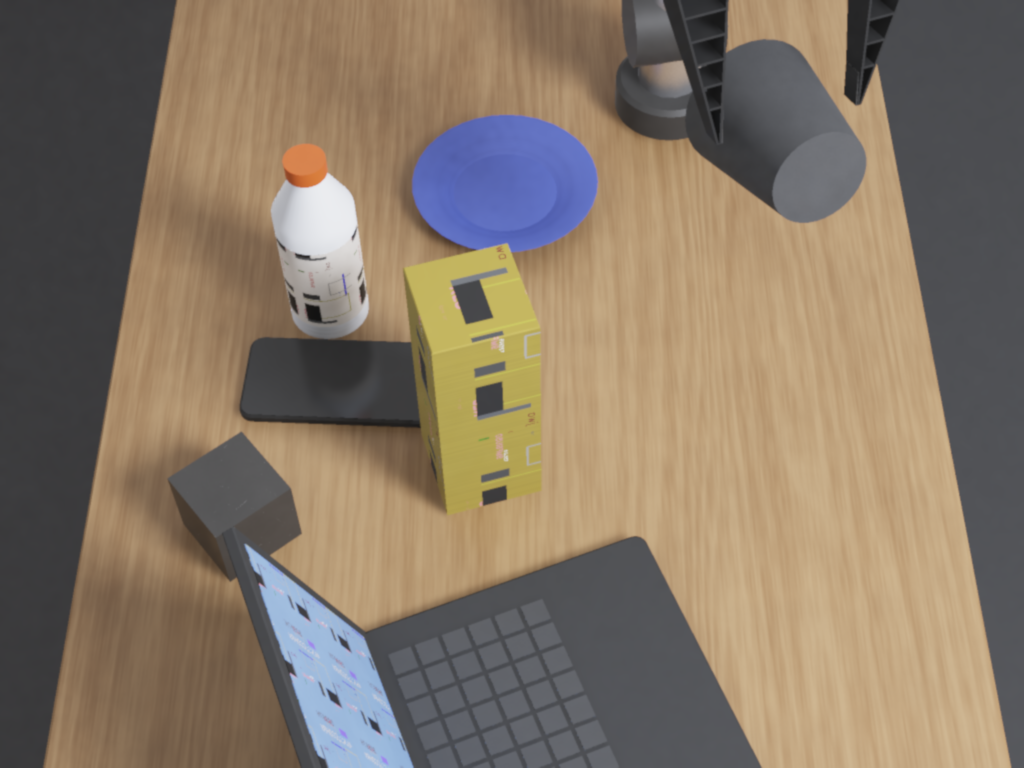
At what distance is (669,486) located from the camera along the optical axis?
117.3 cm

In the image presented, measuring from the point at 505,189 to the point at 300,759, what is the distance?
0.608m

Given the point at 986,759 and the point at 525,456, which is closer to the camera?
the point at 986,759

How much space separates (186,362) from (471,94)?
356 millimetres

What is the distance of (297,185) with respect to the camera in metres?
1.139

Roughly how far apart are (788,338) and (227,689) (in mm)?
495

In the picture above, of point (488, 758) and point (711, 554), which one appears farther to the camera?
point (711, 554)

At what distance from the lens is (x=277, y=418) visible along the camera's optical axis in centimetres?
120.6

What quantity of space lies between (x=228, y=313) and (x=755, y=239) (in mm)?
423

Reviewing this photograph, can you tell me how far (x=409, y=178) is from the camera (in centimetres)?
135.3

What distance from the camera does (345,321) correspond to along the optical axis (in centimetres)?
124.5

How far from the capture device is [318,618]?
3.297 ft

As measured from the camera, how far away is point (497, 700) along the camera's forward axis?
1.066 meters

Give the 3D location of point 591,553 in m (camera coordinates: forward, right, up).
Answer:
(1.129, 0.055, -0.117)

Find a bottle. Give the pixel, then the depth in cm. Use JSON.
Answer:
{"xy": [319, 247], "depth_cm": 116.9}

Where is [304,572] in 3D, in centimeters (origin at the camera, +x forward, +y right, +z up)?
(113.8, -14.5, -13.2)

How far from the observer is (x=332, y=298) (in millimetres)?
1218

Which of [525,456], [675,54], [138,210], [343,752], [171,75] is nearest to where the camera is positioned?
[343,752]

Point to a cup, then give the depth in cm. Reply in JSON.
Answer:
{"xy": [781, 133], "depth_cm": 97.4}
